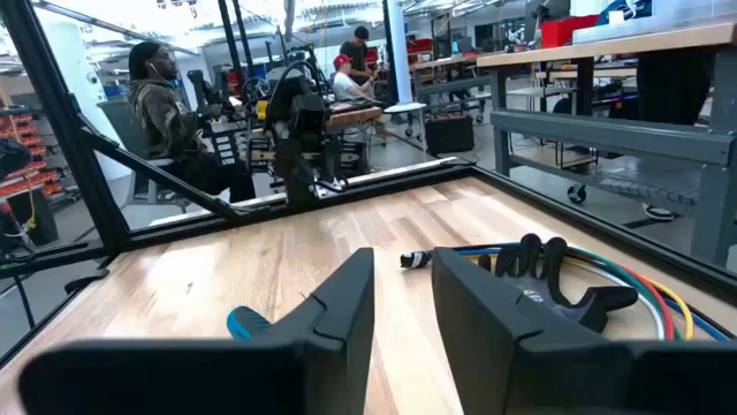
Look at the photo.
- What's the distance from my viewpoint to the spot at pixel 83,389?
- Roughly 0.034 metres.
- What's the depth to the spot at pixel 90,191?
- Roughly 0.668 metres.
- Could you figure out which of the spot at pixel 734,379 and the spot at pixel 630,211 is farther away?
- My answer is the spot at pixel 630,211.
